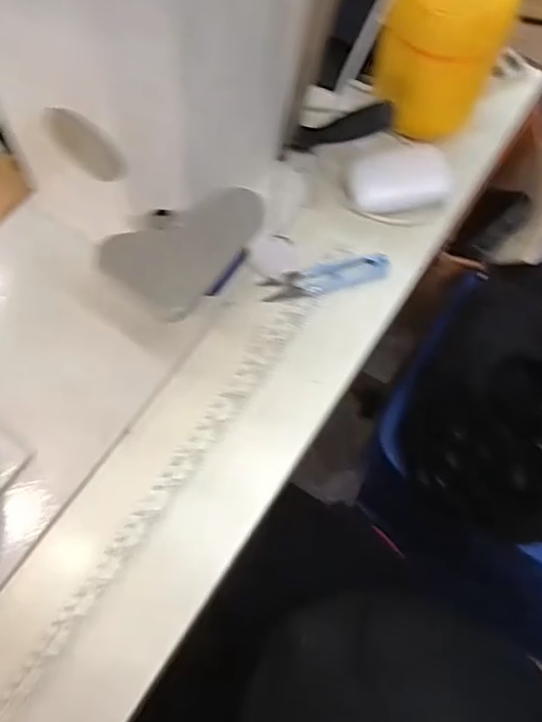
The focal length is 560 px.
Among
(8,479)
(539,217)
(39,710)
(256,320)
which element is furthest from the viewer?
(539,217)

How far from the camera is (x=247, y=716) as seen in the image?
1.380ft

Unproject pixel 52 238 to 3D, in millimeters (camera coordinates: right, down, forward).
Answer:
(-165, -94, 422)

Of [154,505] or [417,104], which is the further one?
[417,104]

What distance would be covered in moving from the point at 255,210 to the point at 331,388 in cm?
13.9

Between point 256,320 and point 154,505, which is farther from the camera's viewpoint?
point 256,320

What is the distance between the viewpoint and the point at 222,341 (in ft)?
1.393

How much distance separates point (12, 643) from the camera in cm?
35.0

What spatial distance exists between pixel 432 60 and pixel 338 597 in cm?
43.1

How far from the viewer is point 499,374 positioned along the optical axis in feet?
1.269

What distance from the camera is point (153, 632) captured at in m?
0.352

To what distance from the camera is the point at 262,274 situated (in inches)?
17.30

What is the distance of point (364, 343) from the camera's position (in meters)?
0.419

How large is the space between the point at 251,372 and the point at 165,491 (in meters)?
0.103

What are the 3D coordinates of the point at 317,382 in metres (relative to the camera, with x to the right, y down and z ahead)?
(0.034, 0.014, 0.411)

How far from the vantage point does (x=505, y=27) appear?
393 mm

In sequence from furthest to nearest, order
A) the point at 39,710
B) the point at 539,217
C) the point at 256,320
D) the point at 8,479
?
the point at 539,217 > the point at 256,320 > the point at 8,479 > the point at 39,710

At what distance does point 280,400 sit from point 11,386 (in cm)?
19.5

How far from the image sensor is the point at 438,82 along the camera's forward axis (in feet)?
1.404

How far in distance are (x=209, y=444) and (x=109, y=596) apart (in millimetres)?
112

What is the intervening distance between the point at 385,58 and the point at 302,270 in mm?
186

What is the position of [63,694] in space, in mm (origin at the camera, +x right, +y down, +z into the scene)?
(-122, 194, 341)
